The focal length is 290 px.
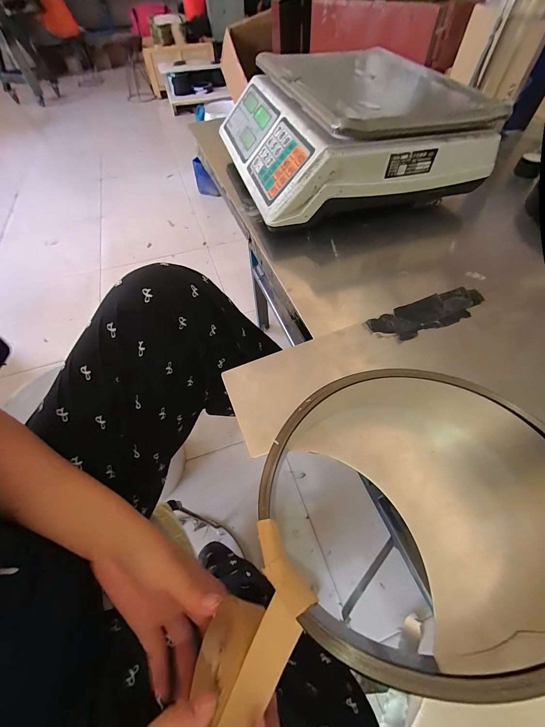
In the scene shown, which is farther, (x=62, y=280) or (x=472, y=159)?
(x=62, y=280)

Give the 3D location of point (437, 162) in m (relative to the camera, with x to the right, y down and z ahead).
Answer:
(0.208, -0.254, 0.360)

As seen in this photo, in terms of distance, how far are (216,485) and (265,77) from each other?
3.330 feet

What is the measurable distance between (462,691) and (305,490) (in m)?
0.825

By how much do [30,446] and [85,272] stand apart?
1875 mm

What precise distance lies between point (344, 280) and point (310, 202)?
15.4cm

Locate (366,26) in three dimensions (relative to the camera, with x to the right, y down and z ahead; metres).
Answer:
(0.264, -0.944, 0.799)

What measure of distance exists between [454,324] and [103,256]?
207.6 centimetres

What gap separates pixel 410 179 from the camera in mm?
367

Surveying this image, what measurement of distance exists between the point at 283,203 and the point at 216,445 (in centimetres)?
81.6

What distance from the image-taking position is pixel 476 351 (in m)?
0.274

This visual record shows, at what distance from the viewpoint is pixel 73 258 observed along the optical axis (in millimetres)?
1724

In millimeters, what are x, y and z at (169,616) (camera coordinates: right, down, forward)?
(-96, 237, 267)

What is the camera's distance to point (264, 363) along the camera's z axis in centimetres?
27.8

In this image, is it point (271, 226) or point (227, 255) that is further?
point (227, 255)

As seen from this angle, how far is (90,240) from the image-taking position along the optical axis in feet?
5.511

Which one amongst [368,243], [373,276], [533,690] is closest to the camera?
[533,690]

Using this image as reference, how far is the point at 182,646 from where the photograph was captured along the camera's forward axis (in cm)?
26.8

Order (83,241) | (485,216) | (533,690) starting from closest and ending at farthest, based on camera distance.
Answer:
(533,690) < (485,216) < (83,241)

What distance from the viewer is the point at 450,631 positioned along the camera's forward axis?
16.3cm

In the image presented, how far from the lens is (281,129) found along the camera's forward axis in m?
0.381

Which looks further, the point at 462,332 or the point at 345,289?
the point at 345,289

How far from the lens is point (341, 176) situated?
33.9cm
